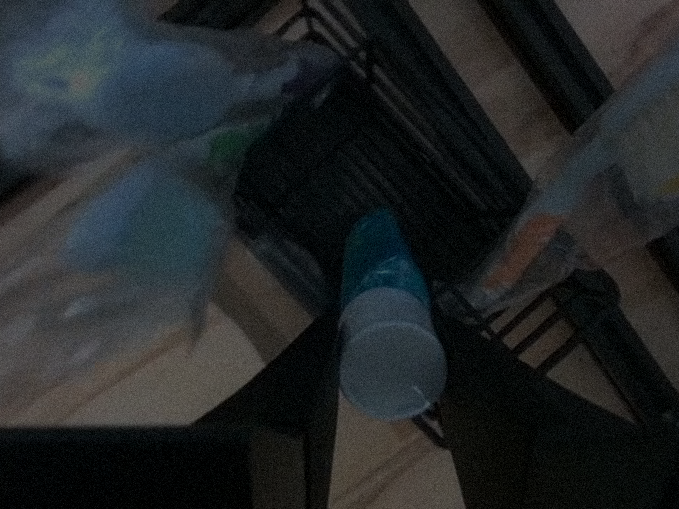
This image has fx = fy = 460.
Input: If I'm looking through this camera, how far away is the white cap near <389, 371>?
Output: 3.6 inches
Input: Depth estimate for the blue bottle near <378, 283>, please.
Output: 4.4 inches
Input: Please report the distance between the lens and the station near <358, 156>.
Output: 9.3 inches
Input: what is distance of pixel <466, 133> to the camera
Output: 8.7 inches
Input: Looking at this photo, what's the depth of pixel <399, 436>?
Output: 9.6 inches
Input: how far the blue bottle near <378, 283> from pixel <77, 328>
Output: 8.2 inches
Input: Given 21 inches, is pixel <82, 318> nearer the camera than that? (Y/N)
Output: Y
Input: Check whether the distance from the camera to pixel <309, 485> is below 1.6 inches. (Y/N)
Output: N
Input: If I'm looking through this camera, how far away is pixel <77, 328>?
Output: 9.9 inches
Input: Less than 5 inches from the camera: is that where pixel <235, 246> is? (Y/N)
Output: N
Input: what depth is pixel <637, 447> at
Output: 1.6 inches
